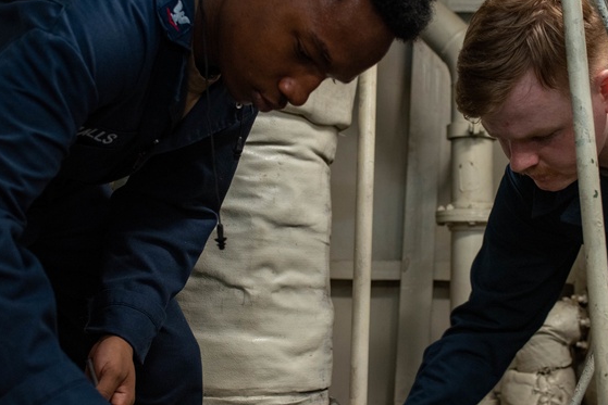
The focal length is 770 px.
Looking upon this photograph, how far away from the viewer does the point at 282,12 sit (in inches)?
36.3

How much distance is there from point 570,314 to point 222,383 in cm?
92

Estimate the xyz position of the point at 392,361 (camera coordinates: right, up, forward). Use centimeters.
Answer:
(26, -47, 228)

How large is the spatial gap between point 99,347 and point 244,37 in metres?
0.44

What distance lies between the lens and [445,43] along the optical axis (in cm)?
210

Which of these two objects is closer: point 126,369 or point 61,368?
point 61,368

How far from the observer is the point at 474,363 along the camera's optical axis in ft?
3.98

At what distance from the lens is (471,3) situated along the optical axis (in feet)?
7.86

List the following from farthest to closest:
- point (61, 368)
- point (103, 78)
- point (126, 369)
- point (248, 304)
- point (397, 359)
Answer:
point (397, 359) > point (248, 304) > point (126, 369) > point (103, 78) > point (61, 368)

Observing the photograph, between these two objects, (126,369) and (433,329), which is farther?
(433,329)

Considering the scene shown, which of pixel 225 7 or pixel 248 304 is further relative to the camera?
pixel 248 304

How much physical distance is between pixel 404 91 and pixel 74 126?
65.6 inches

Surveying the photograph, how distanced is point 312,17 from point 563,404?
131cm

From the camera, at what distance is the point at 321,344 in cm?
155

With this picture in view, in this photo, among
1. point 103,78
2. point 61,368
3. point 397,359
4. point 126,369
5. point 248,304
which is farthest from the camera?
point 397,359

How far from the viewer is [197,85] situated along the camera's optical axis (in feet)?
3.59

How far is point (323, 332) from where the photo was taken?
156cm

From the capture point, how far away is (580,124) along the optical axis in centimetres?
75

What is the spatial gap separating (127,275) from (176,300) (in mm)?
315

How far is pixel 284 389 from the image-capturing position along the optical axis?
1.47 metres

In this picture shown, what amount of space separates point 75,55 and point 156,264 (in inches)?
16.7

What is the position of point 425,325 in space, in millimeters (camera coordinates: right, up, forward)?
(357, -360, 2244)

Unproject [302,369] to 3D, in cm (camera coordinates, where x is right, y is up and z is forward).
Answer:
(0, -33, 150)
